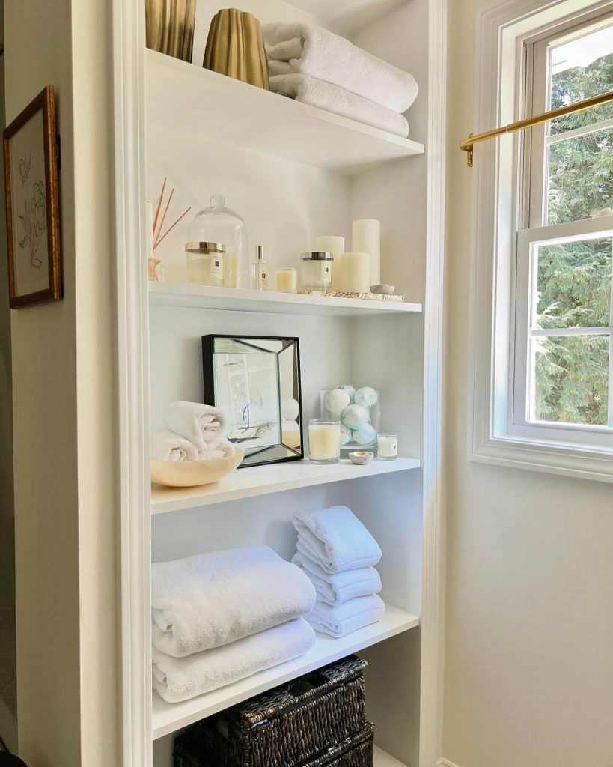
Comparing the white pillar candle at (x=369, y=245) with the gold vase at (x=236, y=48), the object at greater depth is the white pillar candle.
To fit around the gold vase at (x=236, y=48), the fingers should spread 0.12 m.
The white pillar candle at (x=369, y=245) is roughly 0.06 m across.
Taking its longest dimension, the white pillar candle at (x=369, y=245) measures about 0.15 m.
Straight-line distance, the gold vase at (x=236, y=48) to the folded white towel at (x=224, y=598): 1.03 m.
